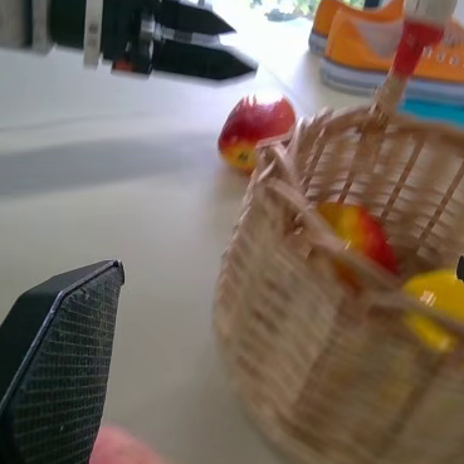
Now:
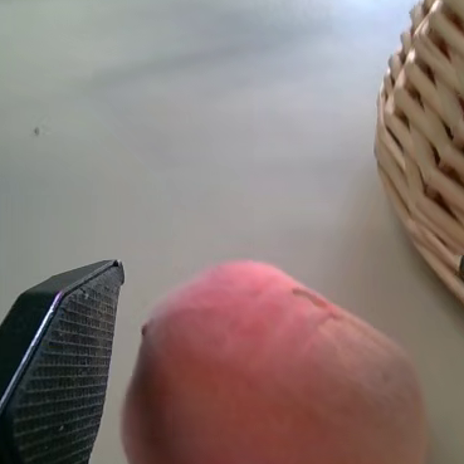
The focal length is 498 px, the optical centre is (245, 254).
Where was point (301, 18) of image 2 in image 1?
[175, 215]
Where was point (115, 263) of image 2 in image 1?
on the gripper
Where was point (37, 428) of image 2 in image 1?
on the gripper
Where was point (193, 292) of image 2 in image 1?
out of view
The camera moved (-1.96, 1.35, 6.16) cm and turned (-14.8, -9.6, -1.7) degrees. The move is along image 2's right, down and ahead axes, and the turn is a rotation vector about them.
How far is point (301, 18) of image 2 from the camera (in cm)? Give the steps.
Same point in image 1: (175, 215)
Lens distortion: small
Without the rotation = (175, 215) rotated by (14.8, 9.6, 1.7) degrees = (261, 80)
Disparity in y = 80 − 18 = 62 px
Pixels from centre = 80 − 254 = -174 px
Depth = (focal length × move down − pixels from centre × move ahead) ÷ disparity = (498 × 1.35 − (-174) × 6.16) ÷ 62 = (672.3 − (-1071.84)) ÷ 62 = 1744.14 ÷ 62 = 28.1 cm
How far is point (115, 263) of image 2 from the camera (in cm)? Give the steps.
Same point in image 1: it moves with the camera, so can't triangulate
Estimated depth ≈ 9.2 cm
